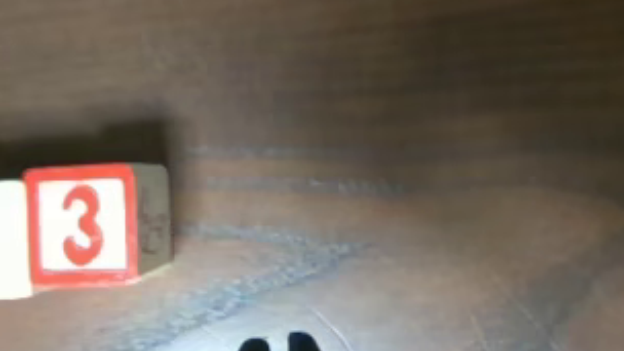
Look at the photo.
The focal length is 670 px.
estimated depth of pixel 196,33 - 19.3 centimeters
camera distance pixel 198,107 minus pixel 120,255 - 2.9 centimeters
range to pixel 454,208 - 18.7 centimeters
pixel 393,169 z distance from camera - 18.8 centimeters
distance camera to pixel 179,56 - 19.3 centimeters
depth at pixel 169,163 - 19.3 centimeters
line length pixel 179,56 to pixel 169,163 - 3.2 centimeters
